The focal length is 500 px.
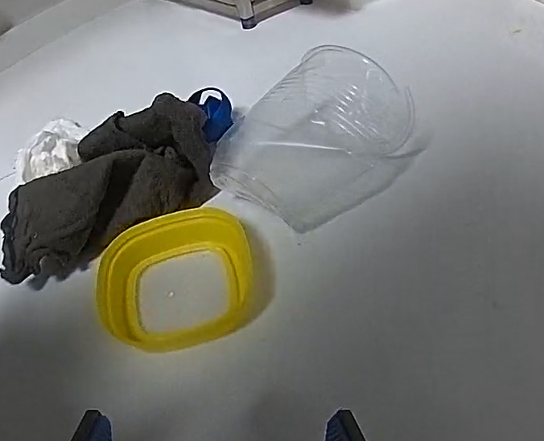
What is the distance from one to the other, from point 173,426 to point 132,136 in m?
0.15

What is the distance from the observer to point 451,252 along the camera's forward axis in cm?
22.5

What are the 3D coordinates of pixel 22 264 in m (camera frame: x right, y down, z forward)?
(-0.128, 0.019, 0.232)

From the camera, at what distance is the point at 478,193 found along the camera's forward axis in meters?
0.25

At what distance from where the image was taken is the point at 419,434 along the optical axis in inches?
6.63

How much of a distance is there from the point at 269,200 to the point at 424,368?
12.2cm

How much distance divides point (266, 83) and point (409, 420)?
0.25 m

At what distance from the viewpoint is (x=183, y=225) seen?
0.800 feet

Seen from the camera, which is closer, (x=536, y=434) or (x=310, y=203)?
(x=536, y=434)

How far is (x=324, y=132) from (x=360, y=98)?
0.03 m

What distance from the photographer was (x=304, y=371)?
0.19m

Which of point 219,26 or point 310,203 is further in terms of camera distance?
point 219,26

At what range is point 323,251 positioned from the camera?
236mm

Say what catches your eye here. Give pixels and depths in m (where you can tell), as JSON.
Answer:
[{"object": "yellow lid", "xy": [181, 282], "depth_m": 0.235}, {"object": "blue cap", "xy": [213, 111], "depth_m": 0.284}, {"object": "clear container", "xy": [320, 145]}, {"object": "tissue", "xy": [52, 149], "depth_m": 0.308}, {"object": "rag", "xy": [103, 189], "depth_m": 0.237}]

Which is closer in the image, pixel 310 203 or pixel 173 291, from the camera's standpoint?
pixel 173 291

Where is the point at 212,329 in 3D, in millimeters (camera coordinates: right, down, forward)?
(-26, 47, 210)

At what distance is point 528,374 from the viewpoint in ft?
0.58

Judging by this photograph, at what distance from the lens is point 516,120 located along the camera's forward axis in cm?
28.9
